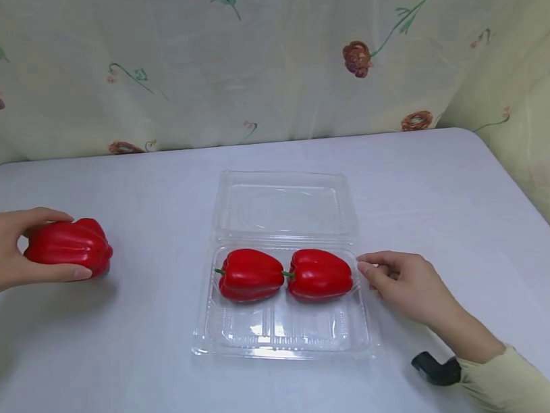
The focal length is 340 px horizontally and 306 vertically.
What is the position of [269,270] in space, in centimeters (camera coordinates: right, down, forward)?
(-0.8, 10.1, 49.2)

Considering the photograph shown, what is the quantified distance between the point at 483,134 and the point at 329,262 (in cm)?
52.5

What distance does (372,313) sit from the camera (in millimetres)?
509

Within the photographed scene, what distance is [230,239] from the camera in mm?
555

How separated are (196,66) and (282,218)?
307mm

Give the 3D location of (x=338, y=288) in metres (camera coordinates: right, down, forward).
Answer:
(0.087, 0.125, 0.485)

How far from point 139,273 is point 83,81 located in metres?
0.344

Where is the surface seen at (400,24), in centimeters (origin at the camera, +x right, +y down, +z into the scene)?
(18.2, -29.5, 50.5)

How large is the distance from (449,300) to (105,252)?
0.403 m

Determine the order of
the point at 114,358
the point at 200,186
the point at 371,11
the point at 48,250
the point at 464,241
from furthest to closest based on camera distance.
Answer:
the point at 200,186 > the point at 464,241 > the point at 371,11 > the point at 114,358 > the point at 48,250

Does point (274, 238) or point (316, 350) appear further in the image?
point (274, 238)

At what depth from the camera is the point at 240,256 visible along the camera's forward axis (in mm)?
478

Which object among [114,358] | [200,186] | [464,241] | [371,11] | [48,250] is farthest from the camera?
[200,186]

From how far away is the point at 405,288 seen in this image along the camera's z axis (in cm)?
41.8

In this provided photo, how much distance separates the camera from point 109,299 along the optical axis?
492 mm

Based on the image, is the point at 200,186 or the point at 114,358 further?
the point at 200,186

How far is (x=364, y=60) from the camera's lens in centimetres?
55.9

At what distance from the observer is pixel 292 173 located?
0.654 meters

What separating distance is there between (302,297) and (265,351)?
92 mm

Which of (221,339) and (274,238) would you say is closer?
(221,339)

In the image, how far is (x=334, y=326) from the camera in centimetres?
49.2

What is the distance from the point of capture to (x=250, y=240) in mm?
555

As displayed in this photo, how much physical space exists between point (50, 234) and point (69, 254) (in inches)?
1.63
